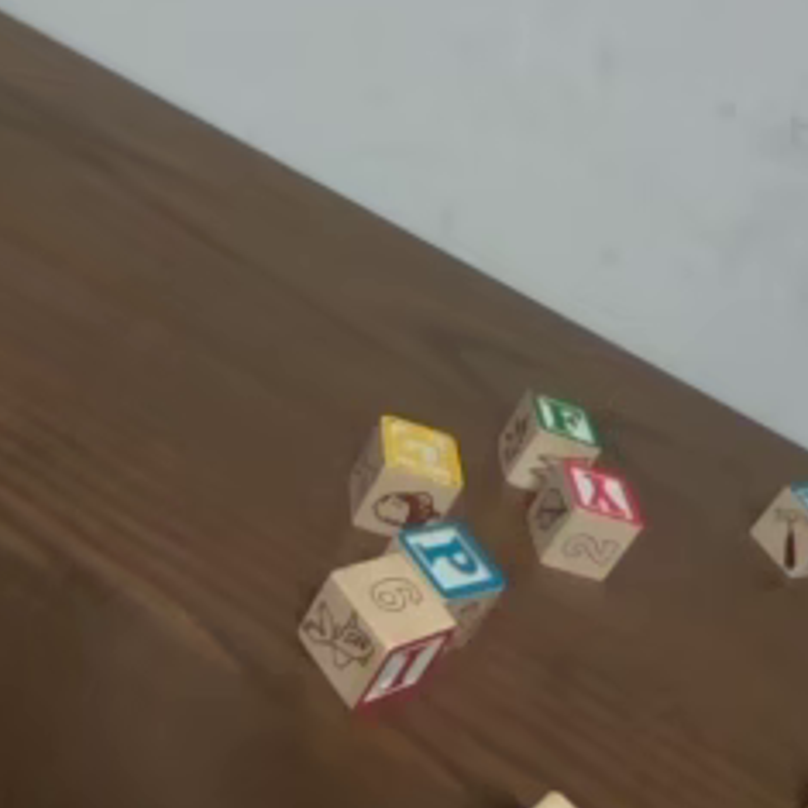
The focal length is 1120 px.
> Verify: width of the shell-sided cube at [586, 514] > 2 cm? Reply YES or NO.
YES
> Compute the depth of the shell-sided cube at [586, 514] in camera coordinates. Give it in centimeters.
41.5
